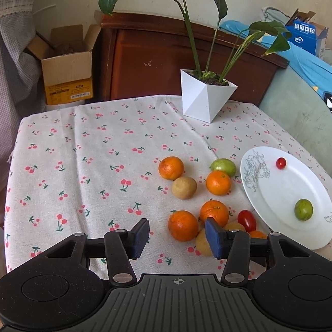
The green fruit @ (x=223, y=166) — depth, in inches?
9.8in
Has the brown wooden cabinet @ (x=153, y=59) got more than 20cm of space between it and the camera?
yes
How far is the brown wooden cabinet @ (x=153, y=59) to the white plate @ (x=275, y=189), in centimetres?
31.4cm
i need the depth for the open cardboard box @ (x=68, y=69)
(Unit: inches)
14.3in
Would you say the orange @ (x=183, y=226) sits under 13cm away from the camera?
no
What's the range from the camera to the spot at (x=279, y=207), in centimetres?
23.7cm
